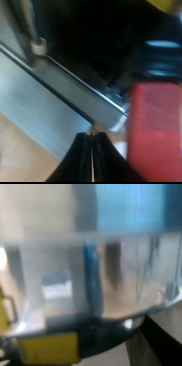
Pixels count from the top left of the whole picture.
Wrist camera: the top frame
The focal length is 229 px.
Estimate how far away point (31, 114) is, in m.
0.244
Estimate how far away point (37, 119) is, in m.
0.242
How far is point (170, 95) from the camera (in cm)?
9.5
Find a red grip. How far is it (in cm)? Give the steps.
Pixel: (154, 125)
Edges: (127, 132), (180, 132)
Apparent span = 180 - 127 = 53 px
Actual span ≈ 2.0 cm
Distance = focal length · actual span / apparent span = 229 · 2.0 / 53 = 8.6 cm
